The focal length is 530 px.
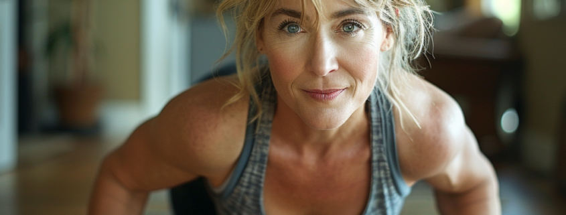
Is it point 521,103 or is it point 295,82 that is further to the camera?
point 521,103

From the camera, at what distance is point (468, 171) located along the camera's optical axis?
1105mm

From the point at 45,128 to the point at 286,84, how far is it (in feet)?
10.4

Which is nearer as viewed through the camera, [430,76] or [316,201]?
[316,201]

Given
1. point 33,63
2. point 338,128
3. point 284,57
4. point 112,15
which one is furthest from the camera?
point 112,15

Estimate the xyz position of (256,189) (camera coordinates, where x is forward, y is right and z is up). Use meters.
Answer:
(1.03, -0.05, -0.16)

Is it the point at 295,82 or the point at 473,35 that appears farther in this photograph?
the point at 473,35

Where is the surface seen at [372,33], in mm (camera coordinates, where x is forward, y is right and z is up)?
(840, 144, 118)

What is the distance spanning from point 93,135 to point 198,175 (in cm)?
275

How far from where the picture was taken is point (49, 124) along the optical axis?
3.69 m

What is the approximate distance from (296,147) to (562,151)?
1.43 meters

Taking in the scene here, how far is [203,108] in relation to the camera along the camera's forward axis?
0.97 metres

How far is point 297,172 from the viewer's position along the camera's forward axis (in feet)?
3.42

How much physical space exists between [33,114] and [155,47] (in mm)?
1280

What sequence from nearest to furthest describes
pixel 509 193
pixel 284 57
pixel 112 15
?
pixel 284 57, pixel 509 193, pixel 112 15

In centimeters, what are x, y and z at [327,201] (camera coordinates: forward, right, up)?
(106, 9, -19)

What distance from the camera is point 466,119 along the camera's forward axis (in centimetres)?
287

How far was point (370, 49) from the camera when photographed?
0.83m

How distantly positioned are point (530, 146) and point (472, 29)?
772 millimetres

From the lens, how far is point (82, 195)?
1.95 m

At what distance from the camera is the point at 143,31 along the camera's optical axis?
4098 mm

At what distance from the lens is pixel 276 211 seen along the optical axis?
1065 millimetres

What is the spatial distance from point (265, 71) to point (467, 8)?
222 inches
